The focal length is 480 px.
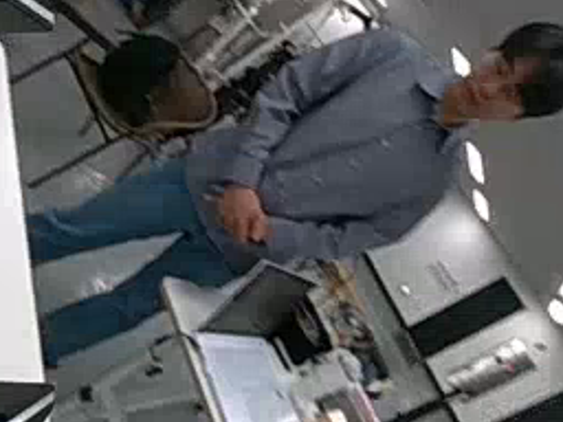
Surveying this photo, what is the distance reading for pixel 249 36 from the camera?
12.337 ft

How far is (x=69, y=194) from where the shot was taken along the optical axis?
2261mm

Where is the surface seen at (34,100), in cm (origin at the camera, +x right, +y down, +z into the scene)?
(-127.3, -57.2, 244.5)

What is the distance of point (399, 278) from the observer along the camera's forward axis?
28.289ft

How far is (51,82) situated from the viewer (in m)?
2.708

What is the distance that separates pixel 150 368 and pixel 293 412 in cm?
39.8

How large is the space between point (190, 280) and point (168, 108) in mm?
1291

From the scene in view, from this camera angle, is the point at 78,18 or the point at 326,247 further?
the point at 78,18

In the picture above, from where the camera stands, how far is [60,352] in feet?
4.544

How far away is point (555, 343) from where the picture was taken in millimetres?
7673

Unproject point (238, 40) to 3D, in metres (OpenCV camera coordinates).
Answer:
(-0.337, -1.339, 3.725)

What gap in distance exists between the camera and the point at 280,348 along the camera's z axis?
1475 mm

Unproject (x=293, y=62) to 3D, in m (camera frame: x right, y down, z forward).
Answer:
(0.028, -0.344, 1.099)

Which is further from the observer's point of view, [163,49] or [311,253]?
[163,49]

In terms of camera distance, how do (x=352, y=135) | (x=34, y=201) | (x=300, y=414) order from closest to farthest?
(x=352, y=135) < (x=300, y=414) < (x=34, y=201)

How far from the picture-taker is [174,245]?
1.234m

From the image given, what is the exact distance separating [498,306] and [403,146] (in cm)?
785.8

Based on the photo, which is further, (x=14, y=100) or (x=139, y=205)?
(x=14, y=100)

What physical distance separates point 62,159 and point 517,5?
3257 millimetres

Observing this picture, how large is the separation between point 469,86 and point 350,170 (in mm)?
311

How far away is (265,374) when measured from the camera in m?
1.260

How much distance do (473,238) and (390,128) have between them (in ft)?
25.460

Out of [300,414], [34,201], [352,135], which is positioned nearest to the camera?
[352,135]
